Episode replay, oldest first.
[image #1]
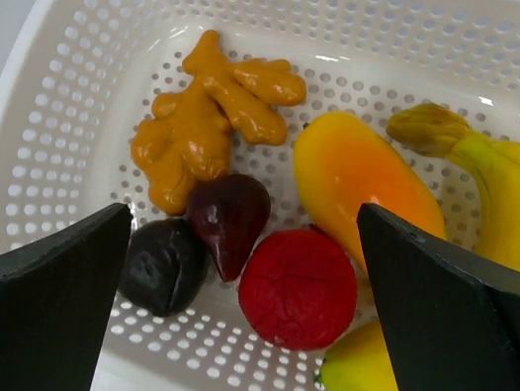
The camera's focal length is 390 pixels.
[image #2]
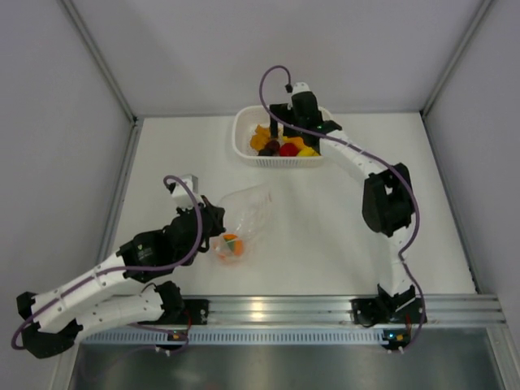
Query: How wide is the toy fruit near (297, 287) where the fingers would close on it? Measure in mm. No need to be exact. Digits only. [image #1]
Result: 66
